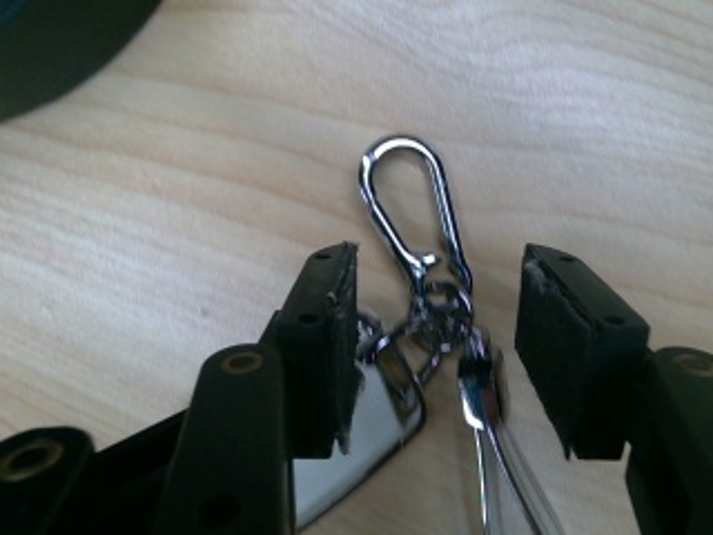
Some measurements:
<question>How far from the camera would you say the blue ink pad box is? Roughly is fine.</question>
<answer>This photo doesn't show any blue ink pad box.</answer>
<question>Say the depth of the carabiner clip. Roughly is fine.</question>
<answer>12 centimetres</answer>
